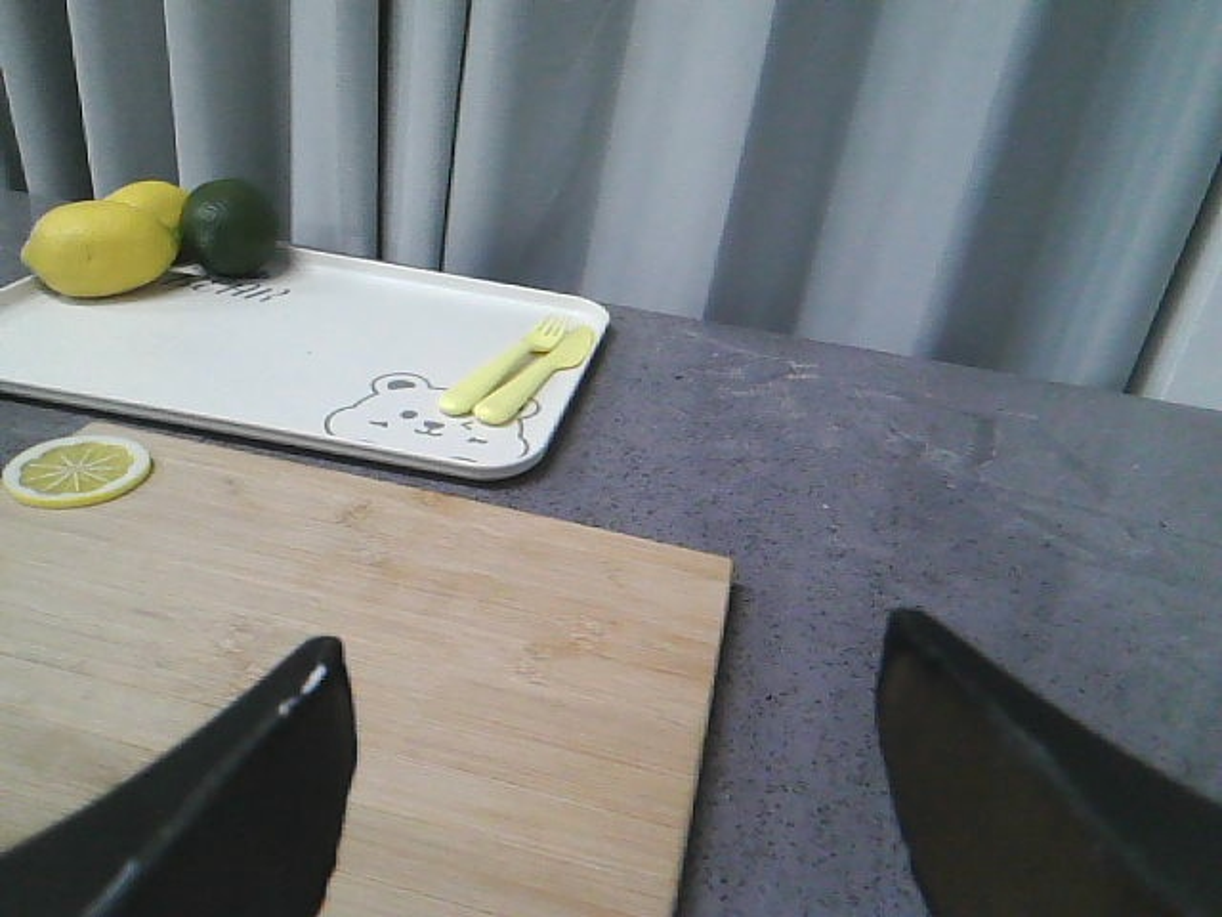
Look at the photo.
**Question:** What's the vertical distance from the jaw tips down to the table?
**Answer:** The fingertips are 18.1 cm off the table.

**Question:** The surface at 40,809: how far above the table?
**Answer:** Measured up from the table, the surface at 40,809 is at 1.7 cm.

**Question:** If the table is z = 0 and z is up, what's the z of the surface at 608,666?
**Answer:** The surface at 608,666 is 1.7 cm above the table.

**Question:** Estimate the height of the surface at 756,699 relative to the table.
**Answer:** The surface at 756,699 is 0.0 cm above the table.

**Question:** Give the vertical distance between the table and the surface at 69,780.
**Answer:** The surface at 69,780 is 1.7 cm above the table.

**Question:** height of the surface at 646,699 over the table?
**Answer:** Measured up from the table, the surface at 646,699 is at 1.7 cm.

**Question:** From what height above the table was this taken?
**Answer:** The lens's height over the table is 26.4 cm.

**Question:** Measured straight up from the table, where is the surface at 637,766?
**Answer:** Measured up from the table, the surface at 637,766 is at 1.7 cm.

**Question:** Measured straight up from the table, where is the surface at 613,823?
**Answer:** Relative to the table, the height of the surface at 613,823 is 1.7 cm.

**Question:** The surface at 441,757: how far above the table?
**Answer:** The surface at 441,757 is 1.7 cm above the table.

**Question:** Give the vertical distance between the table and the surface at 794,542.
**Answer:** The surface at 794,542 is 0.0 cm above the table.

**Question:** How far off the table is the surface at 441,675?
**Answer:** Measured up from the table, the surface at 441,675 is at 1.7 cm.

